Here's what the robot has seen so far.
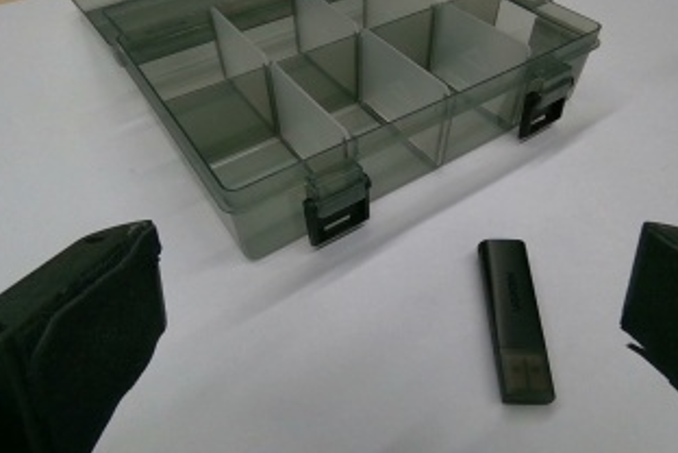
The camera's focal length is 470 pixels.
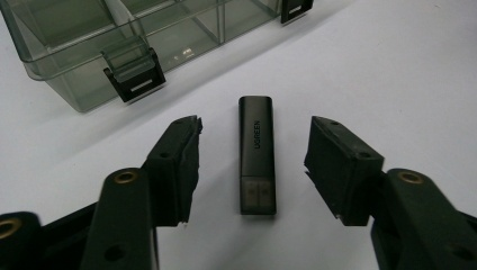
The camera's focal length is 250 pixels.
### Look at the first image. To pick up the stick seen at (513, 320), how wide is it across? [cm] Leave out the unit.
1.8

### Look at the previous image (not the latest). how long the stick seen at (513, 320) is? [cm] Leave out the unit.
6.1

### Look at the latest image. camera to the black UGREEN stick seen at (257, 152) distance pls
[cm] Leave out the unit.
11.9

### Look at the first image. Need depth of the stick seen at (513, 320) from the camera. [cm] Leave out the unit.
16.1

